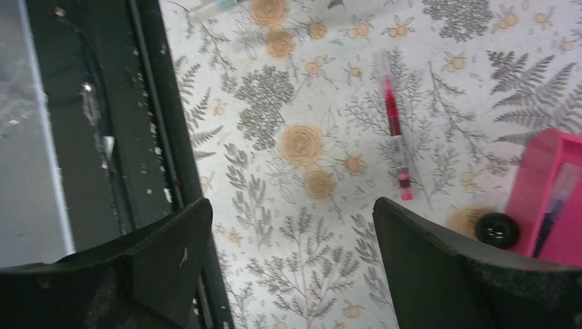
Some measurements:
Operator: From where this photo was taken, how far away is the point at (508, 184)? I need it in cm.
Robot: It's roughly 25.8 centimeters from the lens.
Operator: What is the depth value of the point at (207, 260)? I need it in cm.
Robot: Roughly 29.7 centimeters.
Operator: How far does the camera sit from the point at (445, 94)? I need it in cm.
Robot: Estimated at 27.1 centimeters.
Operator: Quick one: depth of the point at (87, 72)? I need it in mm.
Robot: Looks like 327 millimeters.
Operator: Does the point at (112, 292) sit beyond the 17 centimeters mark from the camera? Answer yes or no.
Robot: No
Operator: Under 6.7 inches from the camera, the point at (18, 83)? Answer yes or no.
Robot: No
